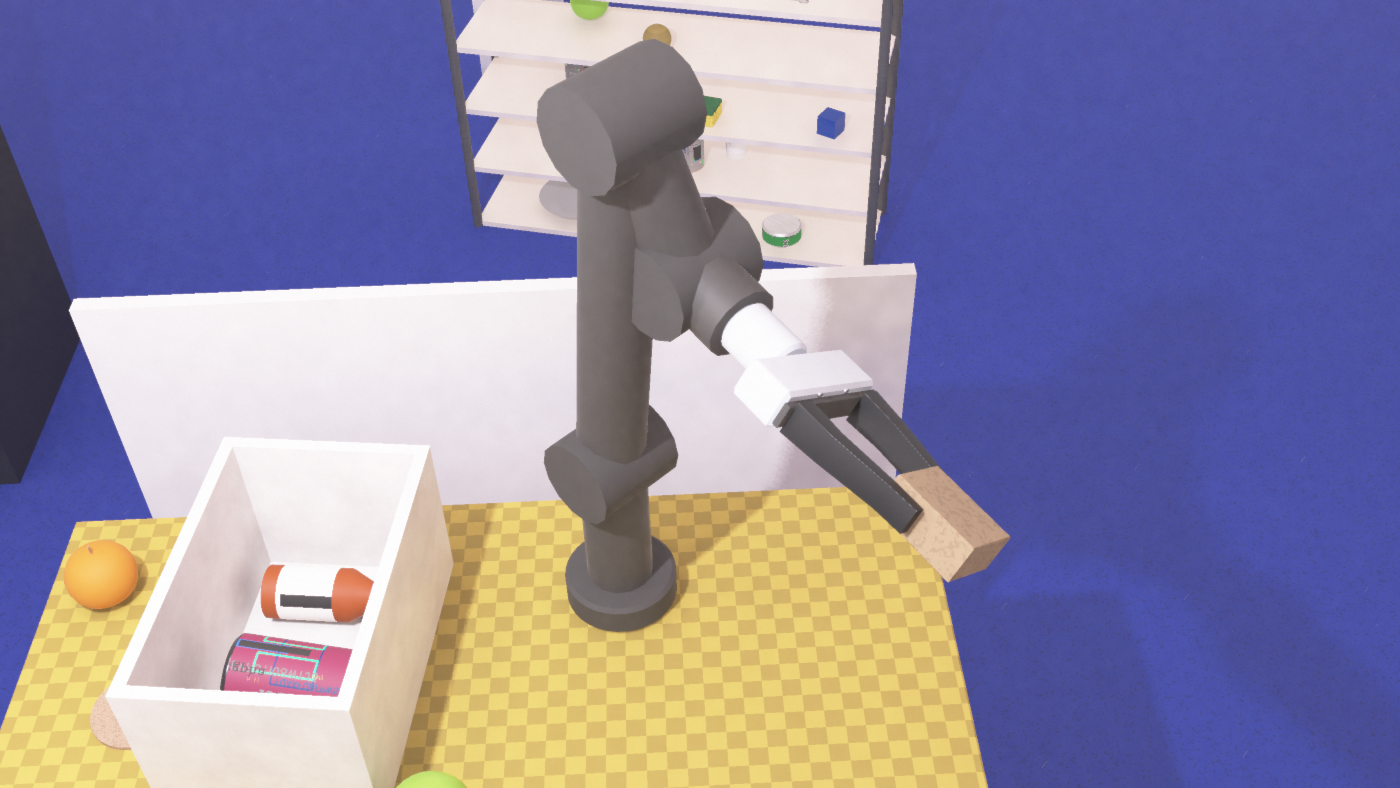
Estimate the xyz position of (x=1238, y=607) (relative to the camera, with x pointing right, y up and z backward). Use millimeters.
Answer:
(880, -349, -2369)

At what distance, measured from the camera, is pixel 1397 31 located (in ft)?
12.275

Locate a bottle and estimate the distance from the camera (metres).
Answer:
(314,593), 1.397 metres

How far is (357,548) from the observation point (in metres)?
1.465

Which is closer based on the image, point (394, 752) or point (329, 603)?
point (394, 752)

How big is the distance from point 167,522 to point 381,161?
6.478ft

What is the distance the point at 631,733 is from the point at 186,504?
0.747 meters

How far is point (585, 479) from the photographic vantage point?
1285mm

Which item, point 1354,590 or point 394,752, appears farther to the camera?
point 1354,590

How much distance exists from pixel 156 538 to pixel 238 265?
168.6cm

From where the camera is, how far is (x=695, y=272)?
1104 millimetres

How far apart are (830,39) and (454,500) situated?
1485mm

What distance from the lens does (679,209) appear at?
3.531ft

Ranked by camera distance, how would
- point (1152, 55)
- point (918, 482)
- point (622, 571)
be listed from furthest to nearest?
point (1152, 55), point (622, 571), point (918, 482)

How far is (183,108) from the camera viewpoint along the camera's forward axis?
3.573 metres

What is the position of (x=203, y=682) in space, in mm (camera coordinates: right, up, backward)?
(-456, -265, -1331)

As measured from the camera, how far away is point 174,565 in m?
1.268

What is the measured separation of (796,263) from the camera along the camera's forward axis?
10.054 feet
